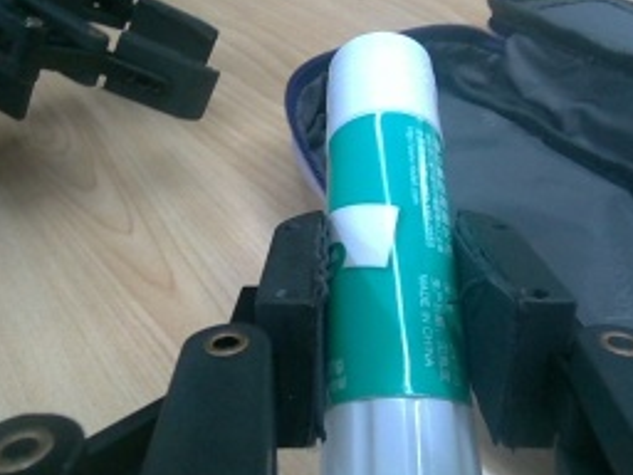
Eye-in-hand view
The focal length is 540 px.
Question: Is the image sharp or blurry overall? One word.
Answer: Blurry

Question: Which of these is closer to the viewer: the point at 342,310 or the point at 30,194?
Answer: the point at 342,310

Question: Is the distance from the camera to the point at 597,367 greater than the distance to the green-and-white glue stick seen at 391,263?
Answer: no

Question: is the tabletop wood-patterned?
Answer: Yes, the tabletop has a light wood grain.

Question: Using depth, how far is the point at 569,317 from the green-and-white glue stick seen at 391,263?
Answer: 0.029 m

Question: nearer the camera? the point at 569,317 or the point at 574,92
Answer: the point at 569,317

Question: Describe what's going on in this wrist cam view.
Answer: A black two-finger gripper is holding a green-and-white glue stick upright in the middle of the view. Behind it, an open dark fabric pouch lies on a light wood-grain table. Part of another black gripper shows at the top left.

